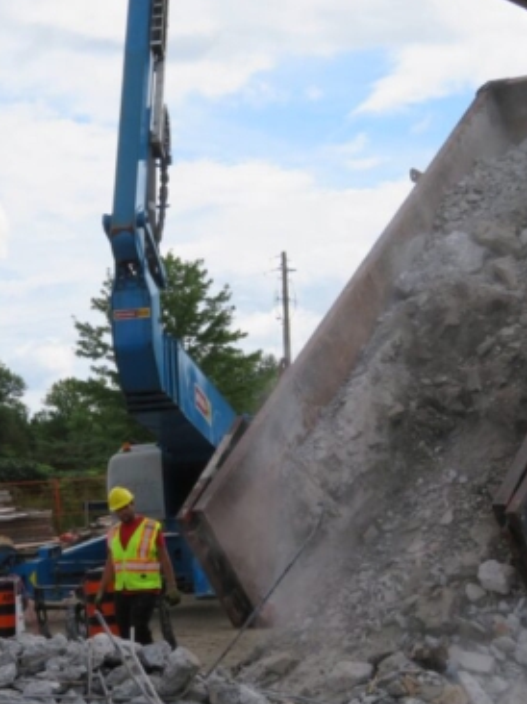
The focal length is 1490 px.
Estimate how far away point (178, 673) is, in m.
6.883
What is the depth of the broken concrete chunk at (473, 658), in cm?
778.9
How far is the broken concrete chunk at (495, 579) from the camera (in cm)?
809.4
